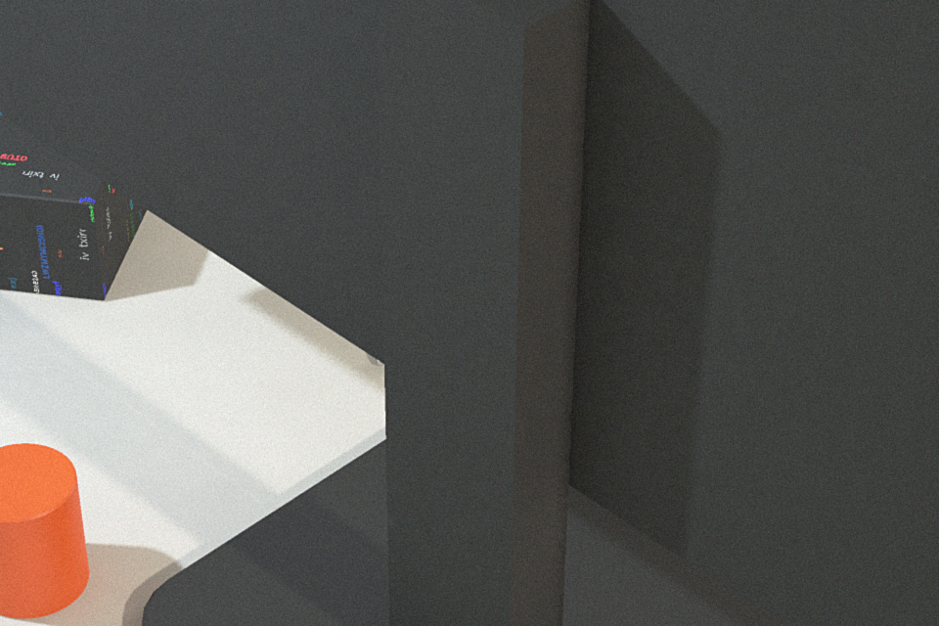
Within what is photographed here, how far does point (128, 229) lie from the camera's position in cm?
98.6

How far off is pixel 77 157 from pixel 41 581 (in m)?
0.155

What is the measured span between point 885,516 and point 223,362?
375 millimetres

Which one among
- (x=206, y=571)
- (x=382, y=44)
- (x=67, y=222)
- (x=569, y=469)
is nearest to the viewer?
(x=382, y=44)

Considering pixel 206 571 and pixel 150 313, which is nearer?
pixel 206 571

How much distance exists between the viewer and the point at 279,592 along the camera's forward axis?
0.817 m

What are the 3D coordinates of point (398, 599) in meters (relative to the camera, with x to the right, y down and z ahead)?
(-0.023, 0.094, 0.774)

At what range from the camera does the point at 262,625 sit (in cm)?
80.5

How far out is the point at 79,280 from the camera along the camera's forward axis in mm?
957

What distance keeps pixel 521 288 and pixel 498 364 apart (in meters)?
0.031

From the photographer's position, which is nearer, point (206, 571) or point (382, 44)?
point (382, 44)

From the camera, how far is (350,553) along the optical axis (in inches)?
32.79

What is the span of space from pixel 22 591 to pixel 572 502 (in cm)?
19.9

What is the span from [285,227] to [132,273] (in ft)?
0.723

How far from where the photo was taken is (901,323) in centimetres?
58.6

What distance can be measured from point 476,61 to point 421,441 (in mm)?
149

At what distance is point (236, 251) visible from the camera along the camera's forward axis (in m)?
0.802

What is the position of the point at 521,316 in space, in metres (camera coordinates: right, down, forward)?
(0.015, 0.001, 0.657)

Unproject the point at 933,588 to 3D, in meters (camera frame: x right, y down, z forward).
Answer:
(0.123, 0.073, 0.621)

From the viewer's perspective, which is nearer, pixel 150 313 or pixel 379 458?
pixel 379 458

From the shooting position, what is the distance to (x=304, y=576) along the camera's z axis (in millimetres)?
824

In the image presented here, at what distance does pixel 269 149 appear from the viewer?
29.86 inches

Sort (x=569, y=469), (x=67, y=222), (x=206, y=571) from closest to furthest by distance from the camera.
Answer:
(x=569, y=469) < (x=206, y=571) < (x=67, y=222)
